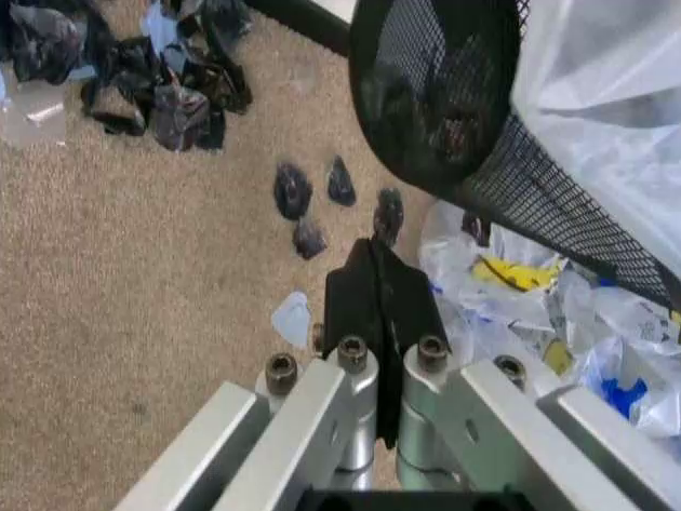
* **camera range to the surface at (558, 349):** 0.624 metres
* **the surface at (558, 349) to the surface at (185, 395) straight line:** 0.612 metres
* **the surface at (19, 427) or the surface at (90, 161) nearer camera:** the surface at (19, 427)
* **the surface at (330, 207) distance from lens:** 0.531 metres
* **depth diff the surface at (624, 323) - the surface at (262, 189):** 0.137 metres
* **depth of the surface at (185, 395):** 0.386 metres
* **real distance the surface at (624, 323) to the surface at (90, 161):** 0.809 metres
